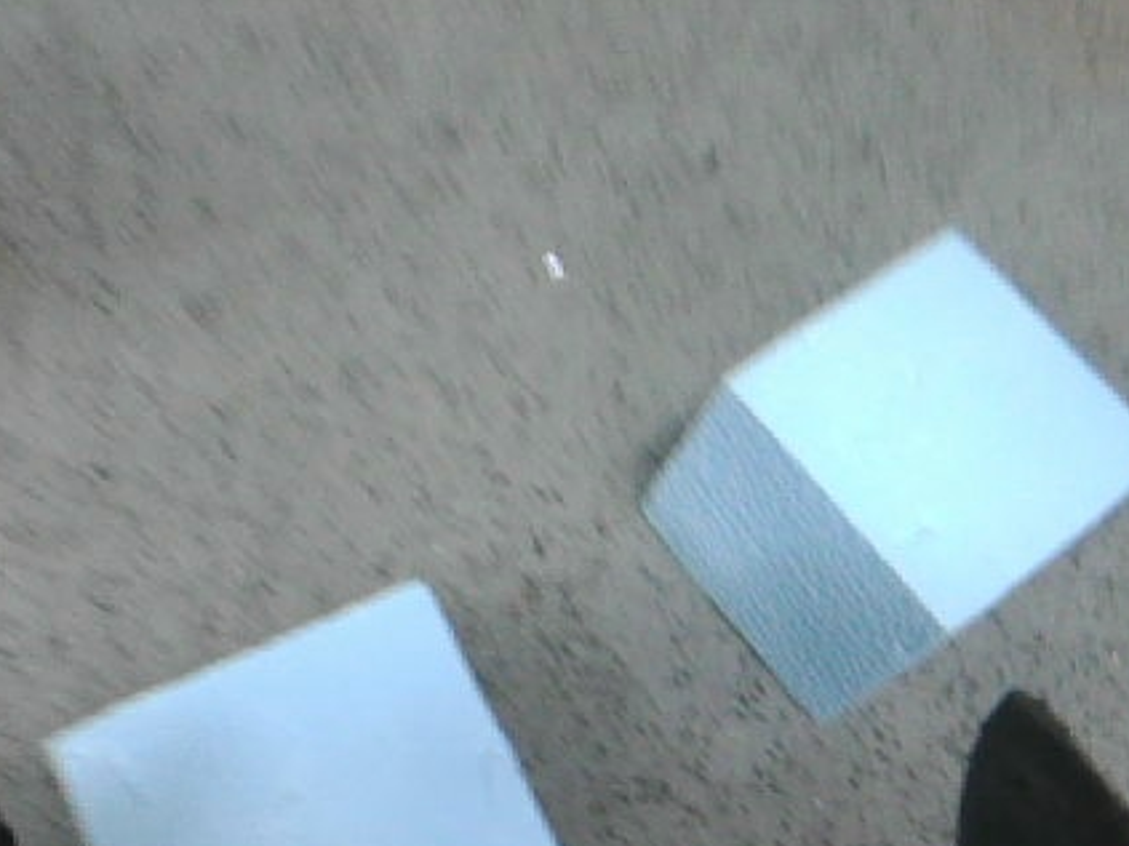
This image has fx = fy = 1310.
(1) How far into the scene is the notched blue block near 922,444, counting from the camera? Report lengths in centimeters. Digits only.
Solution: 23
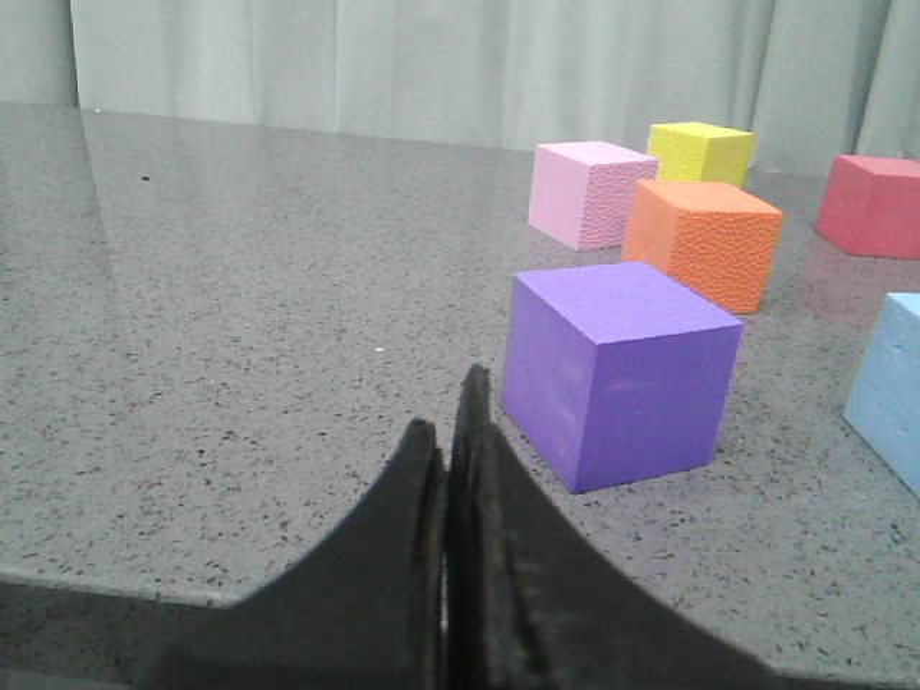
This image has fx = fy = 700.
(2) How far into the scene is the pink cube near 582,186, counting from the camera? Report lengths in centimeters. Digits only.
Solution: 46
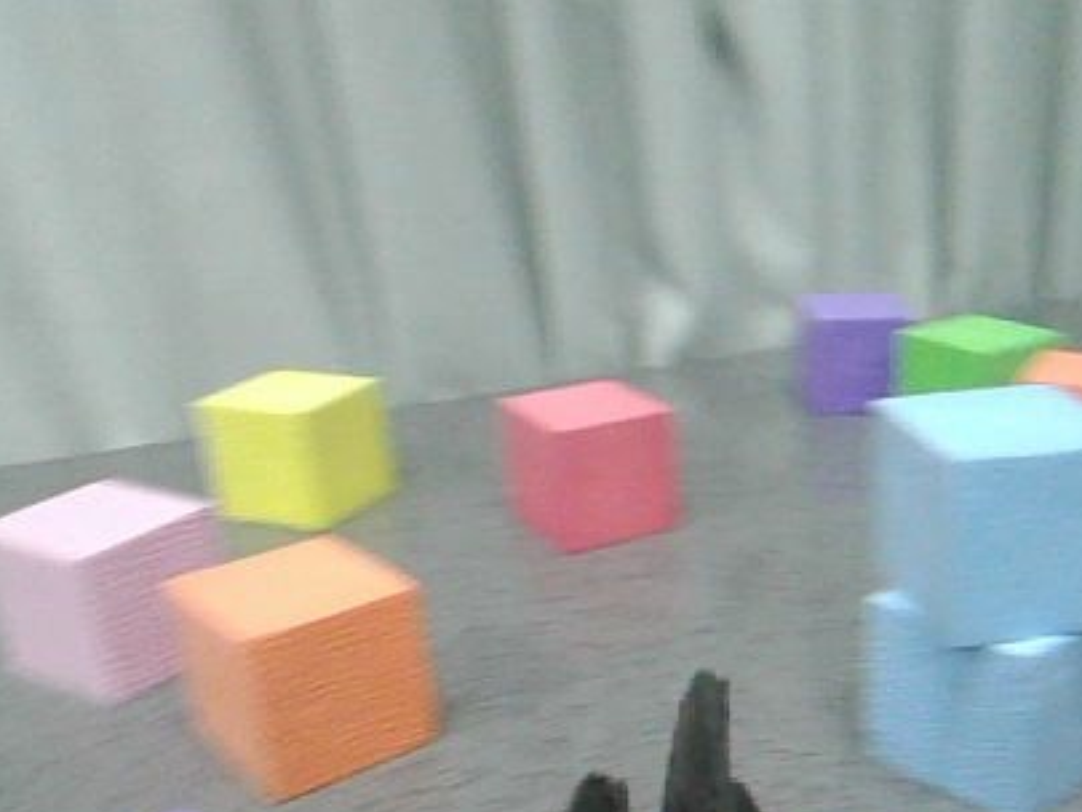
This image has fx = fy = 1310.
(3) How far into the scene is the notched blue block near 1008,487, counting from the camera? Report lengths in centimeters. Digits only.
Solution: 37
